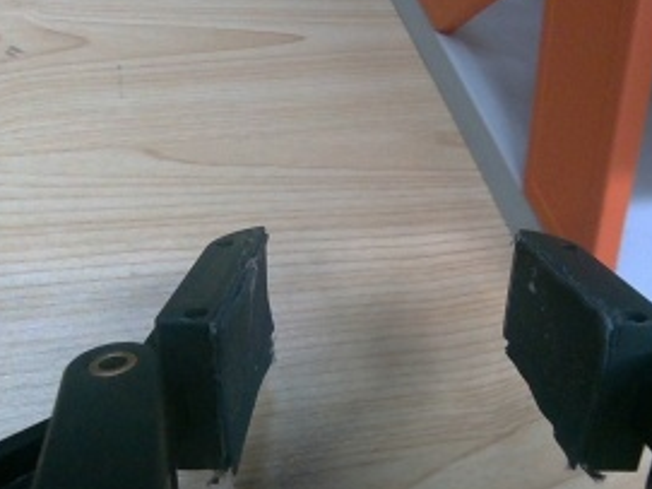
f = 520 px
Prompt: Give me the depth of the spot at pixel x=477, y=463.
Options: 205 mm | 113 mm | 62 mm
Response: 113 mm

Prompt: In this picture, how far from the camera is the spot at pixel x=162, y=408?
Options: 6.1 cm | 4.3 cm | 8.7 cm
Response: 6.1 cm

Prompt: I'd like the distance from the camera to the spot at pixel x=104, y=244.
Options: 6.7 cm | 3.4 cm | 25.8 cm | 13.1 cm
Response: 13.1 cm

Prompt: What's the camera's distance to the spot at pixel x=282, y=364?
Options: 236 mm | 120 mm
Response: 120 mm

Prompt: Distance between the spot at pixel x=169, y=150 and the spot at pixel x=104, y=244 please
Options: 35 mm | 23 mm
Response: 35 mm

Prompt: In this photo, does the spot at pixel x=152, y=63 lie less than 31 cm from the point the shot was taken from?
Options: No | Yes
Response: Yes

